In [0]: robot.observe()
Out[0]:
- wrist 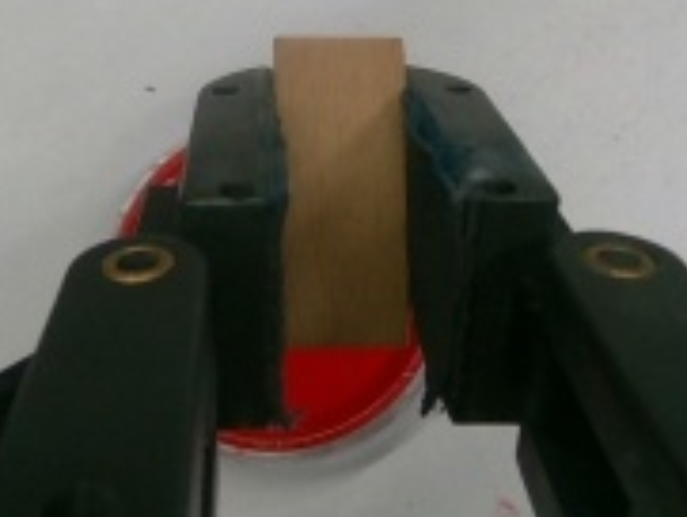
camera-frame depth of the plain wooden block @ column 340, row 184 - 4 inches
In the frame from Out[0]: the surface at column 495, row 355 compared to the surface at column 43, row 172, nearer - the surface at column 495, row 355
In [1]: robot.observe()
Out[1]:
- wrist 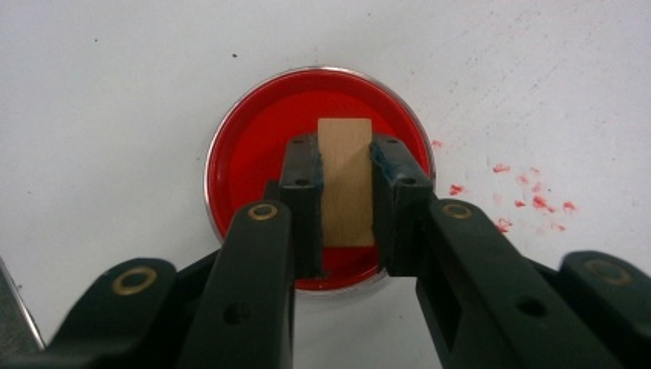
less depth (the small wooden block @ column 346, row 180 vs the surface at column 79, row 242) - the small wooden block @ column 346, row 180
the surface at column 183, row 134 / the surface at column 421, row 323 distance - 5 inches
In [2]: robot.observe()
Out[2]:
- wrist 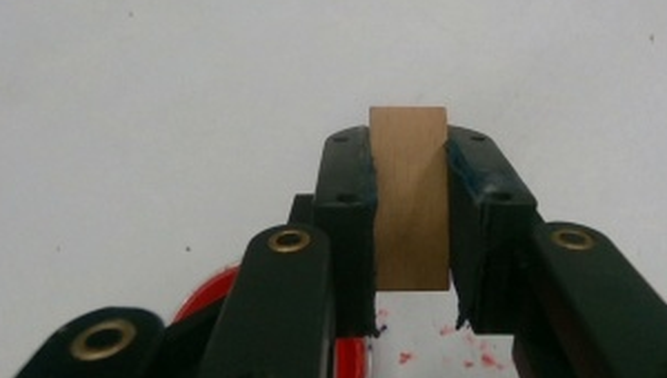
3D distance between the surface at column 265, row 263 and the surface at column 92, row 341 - 1 inch
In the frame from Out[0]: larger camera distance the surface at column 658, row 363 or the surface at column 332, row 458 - the surface at column 332, row 458
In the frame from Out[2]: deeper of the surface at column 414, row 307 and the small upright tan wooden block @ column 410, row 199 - the surface at column 414, row 307
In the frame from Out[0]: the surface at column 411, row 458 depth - 8 inches
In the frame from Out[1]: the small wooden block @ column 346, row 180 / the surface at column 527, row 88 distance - 3 inches
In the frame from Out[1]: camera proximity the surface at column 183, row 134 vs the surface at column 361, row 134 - the surface at column 361, row 134
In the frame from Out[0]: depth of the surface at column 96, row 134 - 8 inches
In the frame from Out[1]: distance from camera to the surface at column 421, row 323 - 5 inches
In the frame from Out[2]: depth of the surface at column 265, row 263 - 3 inches
